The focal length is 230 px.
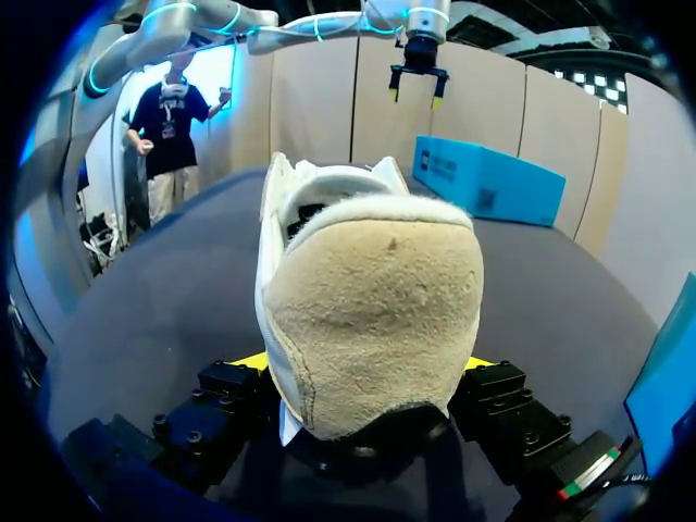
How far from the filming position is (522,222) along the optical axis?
42.9 centimetres

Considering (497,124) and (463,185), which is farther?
(497,124)

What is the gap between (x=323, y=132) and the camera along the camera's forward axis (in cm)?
150.1

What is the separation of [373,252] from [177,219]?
0.476 m

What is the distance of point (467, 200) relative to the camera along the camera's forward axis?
15.80 inches

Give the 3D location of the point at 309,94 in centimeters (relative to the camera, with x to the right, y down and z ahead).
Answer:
(-41.2, -132.6, 134.8)

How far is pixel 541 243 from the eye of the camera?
347 millimetres

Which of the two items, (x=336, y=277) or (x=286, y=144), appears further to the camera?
(x=286, y=144)

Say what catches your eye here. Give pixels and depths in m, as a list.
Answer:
- shoe (370,293): 0.054 m

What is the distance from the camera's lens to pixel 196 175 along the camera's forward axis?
102.6 centimetres

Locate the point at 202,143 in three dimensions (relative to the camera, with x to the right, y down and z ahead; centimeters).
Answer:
(-138.6, -107.5, 139.7)

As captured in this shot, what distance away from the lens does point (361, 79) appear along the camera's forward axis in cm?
123.9

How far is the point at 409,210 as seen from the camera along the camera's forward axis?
0.173 ft

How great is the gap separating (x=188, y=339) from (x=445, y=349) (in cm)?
18.3

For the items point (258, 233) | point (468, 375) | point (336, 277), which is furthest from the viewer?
point (258, 233)

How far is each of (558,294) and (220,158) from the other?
230.4 centimetres

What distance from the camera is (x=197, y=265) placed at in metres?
0.218

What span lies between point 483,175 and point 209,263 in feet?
1.496
